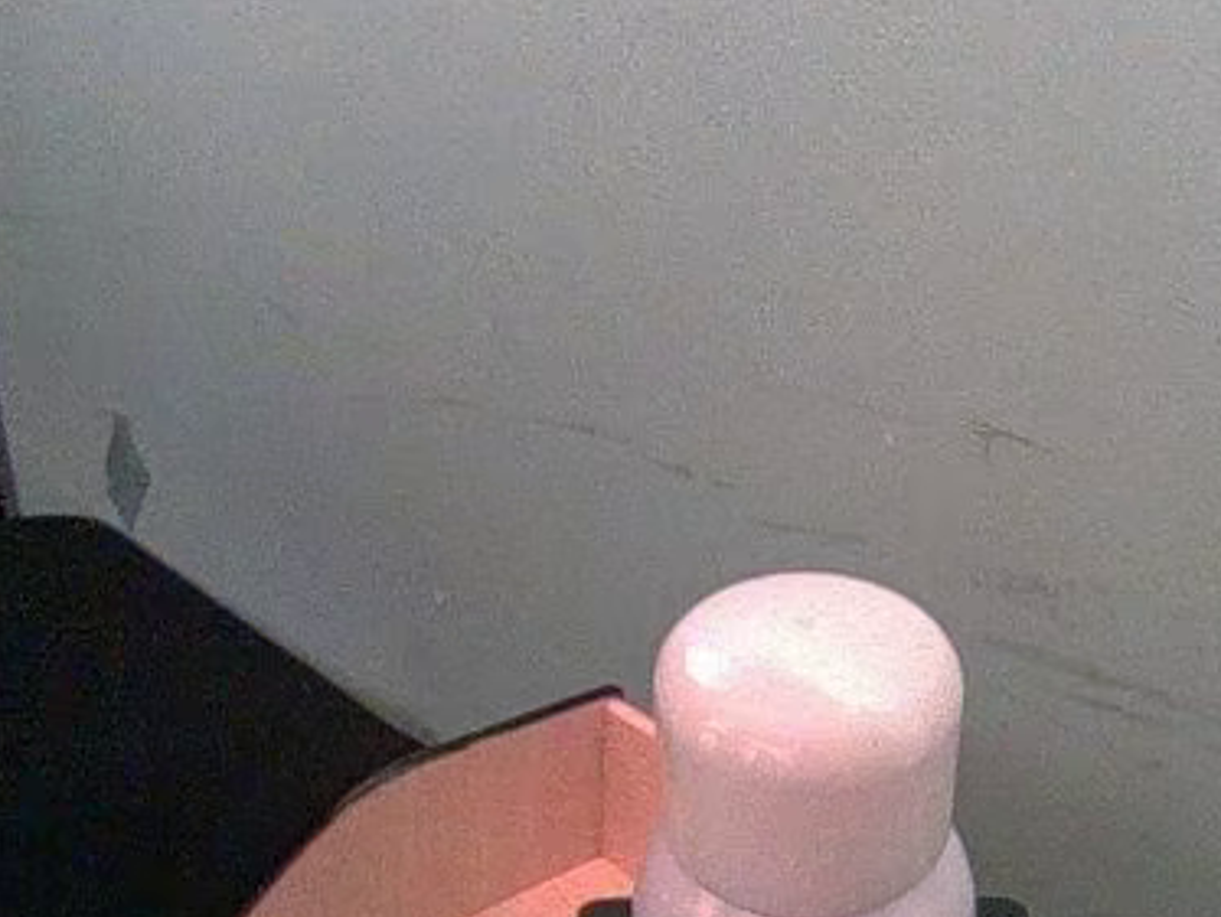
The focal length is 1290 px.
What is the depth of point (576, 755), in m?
0.371
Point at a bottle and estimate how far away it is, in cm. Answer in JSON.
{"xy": [804, 892], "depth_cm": 13.1}
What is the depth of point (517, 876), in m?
0.371
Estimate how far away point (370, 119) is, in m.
0.521
